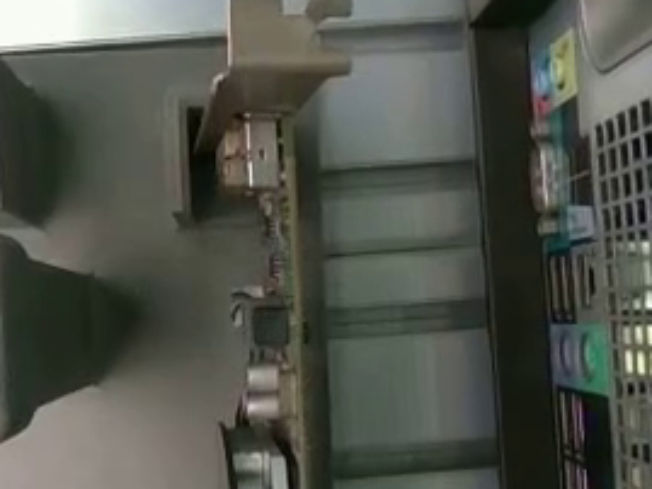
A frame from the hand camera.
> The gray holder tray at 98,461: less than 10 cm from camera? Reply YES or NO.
NO
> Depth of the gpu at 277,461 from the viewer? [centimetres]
18.7 cm
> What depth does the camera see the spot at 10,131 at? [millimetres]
231 mm
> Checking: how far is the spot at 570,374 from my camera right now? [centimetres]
24.3 cm
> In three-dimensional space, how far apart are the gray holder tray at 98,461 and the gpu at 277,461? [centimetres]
9.0 cm
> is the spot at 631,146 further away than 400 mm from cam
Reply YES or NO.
NO
